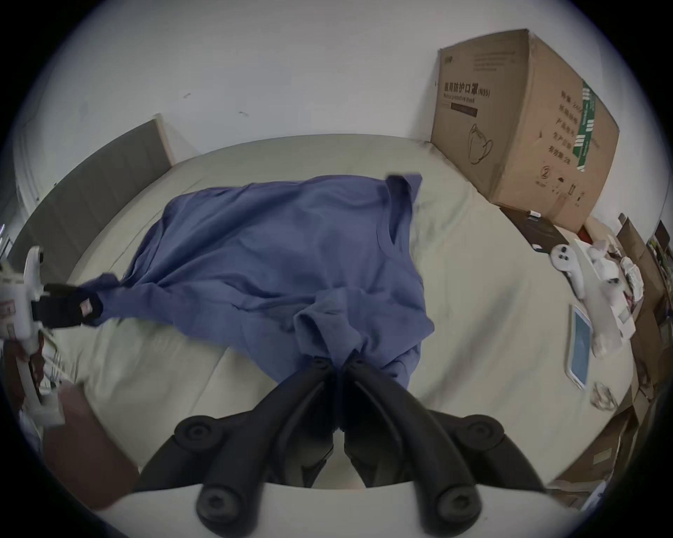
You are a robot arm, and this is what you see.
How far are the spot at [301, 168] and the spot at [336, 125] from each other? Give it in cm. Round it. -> The vector from the spot at [301, 168] to the spot at [336, 125] has a length of 52 cm.
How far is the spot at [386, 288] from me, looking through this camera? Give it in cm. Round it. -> From the viewpoint of this photo, the spot at [386, 288] is 20 cm away.
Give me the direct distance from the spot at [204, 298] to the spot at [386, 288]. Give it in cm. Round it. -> The spot at [386, 288] lies at a distance from the spot at [204, 298] of about 20 cm.
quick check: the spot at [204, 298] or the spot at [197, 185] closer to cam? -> In this photo, of the spot at [204, 298] and the spot at [197, 185], the one closer to the camera is the spot at [204, 298].
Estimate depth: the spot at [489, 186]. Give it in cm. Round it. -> Measured from the camera, the spot at [489, 186] is 40 cm away.
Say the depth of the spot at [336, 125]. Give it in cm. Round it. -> The z-distance from the camera to the spot at [336, 125] is 80 cm.
